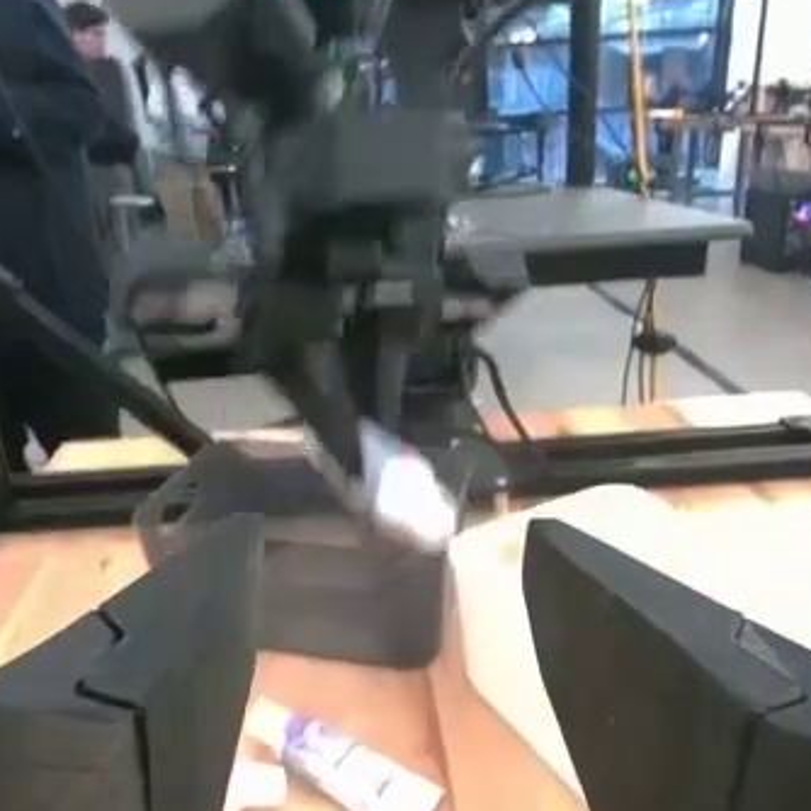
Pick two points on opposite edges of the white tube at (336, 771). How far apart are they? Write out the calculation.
True size ~ 2.7 cm
Edge pixels: (325, 792), (353, 741)
Size in pixels = sqrt((353 - 325)**2 + (792 - 741)**2) = 58 px
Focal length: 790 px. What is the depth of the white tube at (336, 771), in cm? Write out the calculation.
Depth = focal length * true size / size in pixels = 790 * 2.7 / 58 = 36.8 cm
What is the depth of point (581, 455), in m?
0.678
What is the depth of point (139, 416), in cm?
62.3
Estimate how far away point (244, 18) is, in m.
0.283
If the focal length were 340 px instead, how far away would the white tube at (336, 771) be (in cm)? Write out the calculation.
Depth = focal length * true size / size in pixels = 340 * 2.7 / 58 = 15.8 cm
